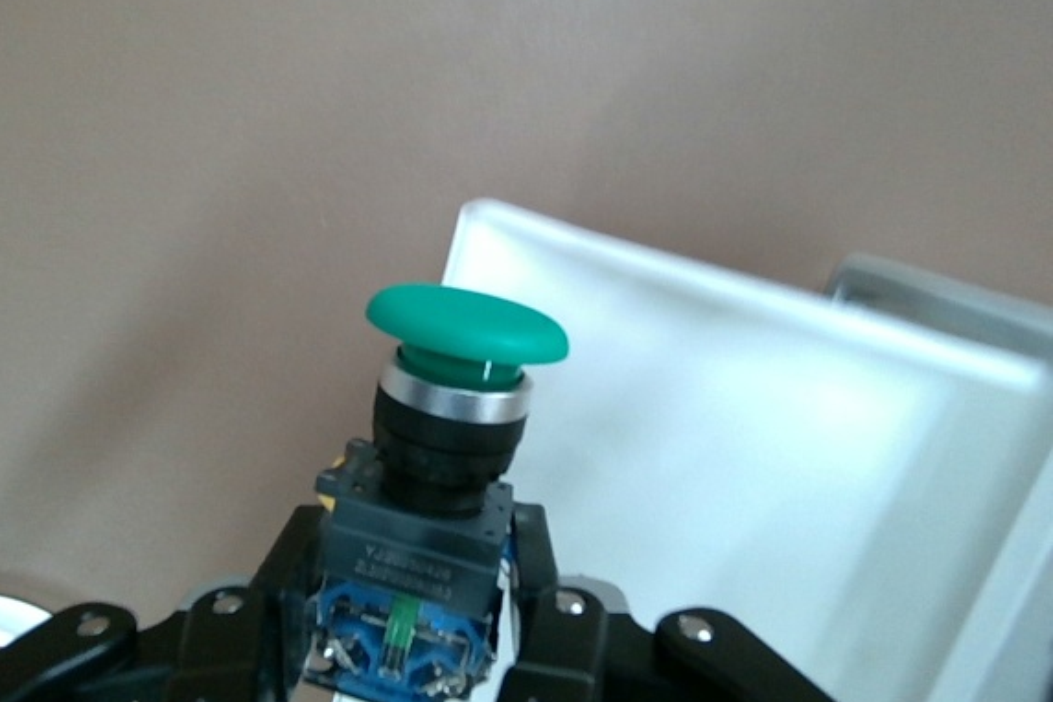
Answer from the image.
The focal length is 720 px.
Question: How long would the green cap be if I held it up to a ruler in cm?
Answer: 3.8 centimeters

Question: Tell me which of the white drawer tray and the green cap sits nearer to the lens.
Answer: The green cap

